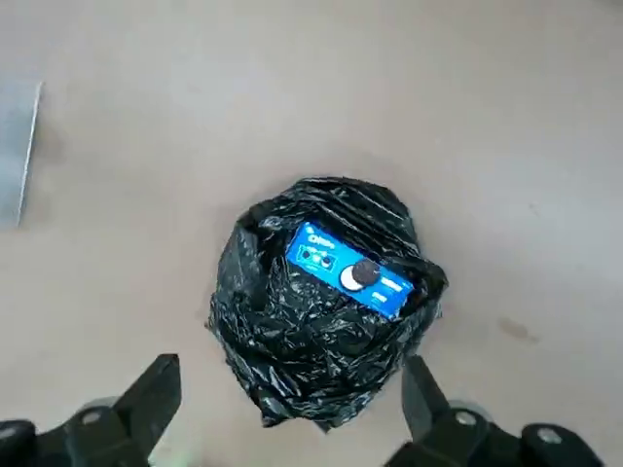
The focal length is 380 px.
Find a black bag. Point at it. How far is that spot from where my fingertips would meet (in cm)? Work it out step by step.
Where the fingertips would meet: pixel (293, 361), depth ≈ 15.6 cm
Black bag: pixel (310, 352), depth ≈ 61.1 cm
Ahead = object depth − fingertip depth = 61.1 − 15.6 = 45.5 cm
Right of the fingertips ≈ 0.3 cm
Down from the fingertips ≈ 13.4 cm
Total distance = √(ahead² + right² + down²) = √(45.5² + 0.3² + 13.4²) = 47.4 cm
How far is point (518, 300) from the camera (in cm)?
58.0
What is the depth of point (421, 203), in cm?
56.1
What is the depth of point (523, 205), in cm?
55.2
